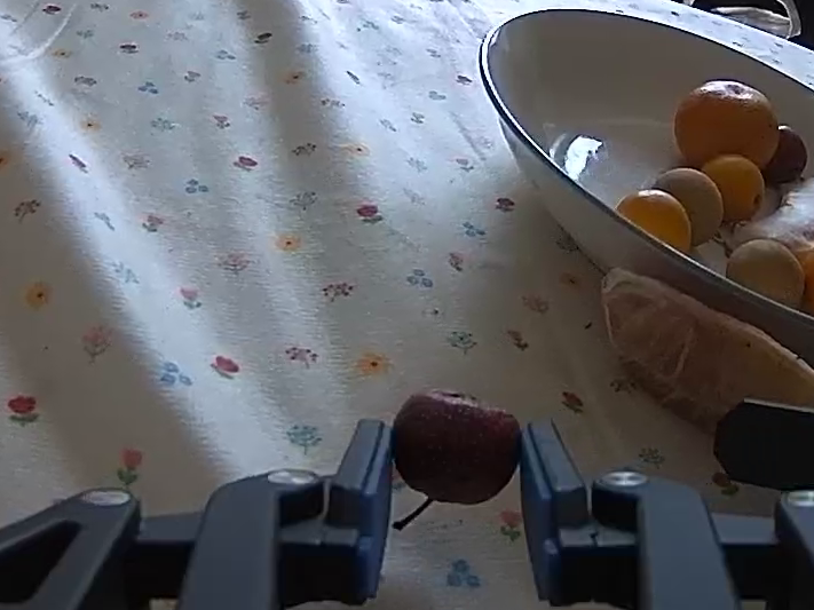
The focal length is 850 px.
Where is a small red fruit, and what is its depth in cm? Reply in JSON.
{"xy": [457, 444], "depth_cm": 14.1}
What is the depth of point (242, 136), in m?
0.274
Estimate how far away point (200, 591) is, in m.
0.073
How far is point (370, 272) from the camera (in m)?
0.234
